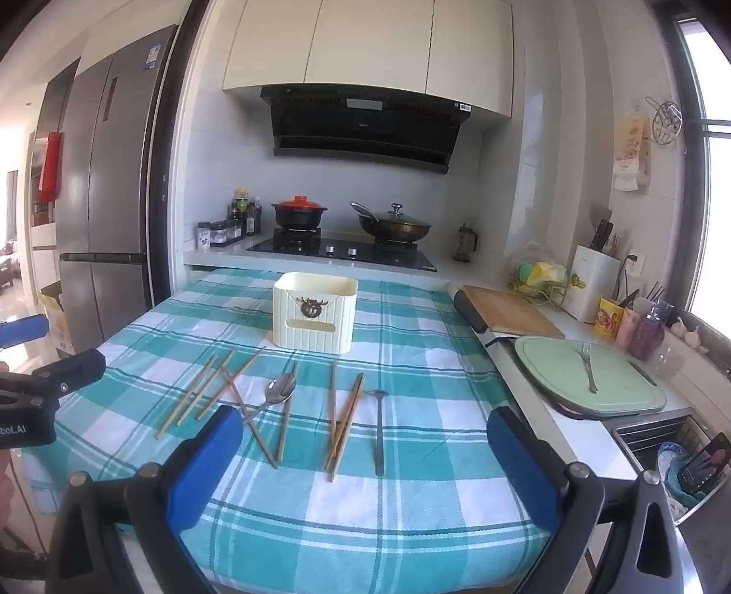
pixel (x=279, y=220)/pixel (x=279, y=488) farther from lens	pixel (x=279, y=220)
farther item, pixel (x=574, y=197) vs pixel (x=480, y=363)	pixel (x=574, y=197)
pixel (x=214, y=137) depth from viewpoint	105 cm
